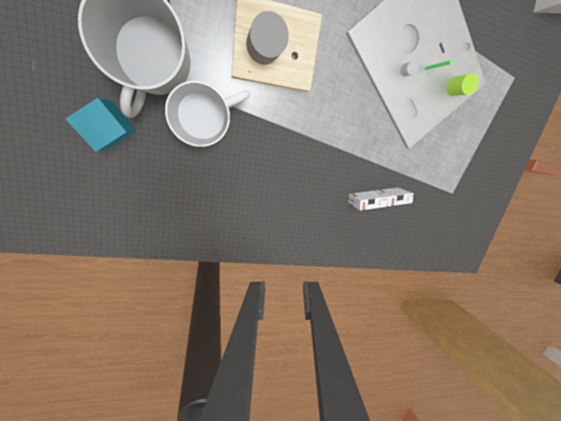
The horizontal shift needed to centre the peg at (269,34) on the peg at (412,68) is 0.228m.
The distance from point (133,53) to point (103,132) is 0.106m.
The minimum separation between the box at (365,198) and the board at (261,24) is 0.187m.
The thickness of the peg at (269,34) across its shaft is 0.046m.
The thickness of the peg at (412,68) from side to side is 0.019m.
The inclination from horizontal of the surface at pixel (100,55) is 89 deg.
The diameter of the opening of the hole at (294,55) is 0.011m.
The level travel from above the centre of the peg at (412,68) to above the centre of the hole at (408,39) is 0.041m.
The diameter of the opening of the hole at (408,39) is 0.039m.
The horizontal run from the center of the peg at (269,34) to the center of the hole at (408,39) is 0.226m.
